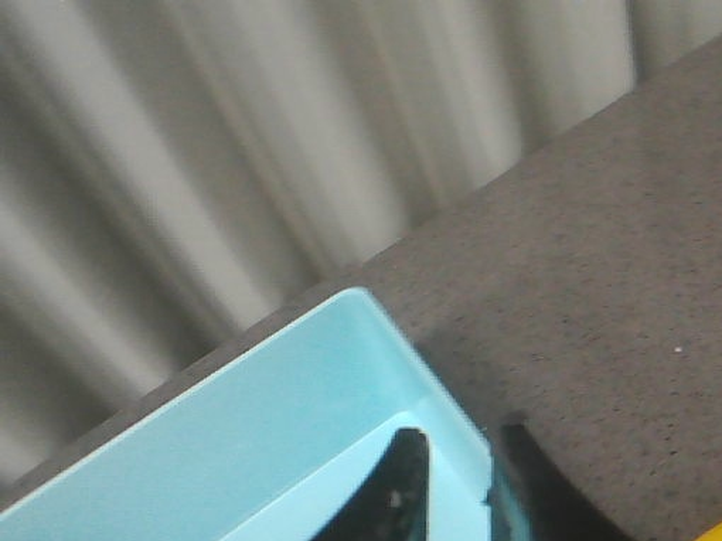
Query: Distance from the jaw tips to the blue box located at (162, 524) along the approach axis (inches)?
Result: 9.4 in
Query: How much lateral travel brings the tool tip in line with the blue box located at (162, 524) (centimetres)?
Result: Left 16.3 cm
